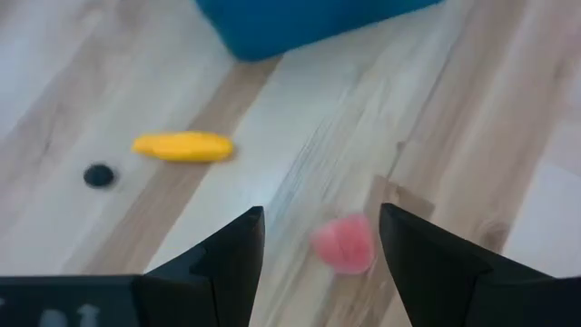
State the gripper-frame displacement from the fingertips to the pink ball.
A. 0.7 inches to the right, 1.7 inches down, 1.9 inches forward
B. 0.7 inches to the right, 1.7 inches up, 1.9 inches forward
A

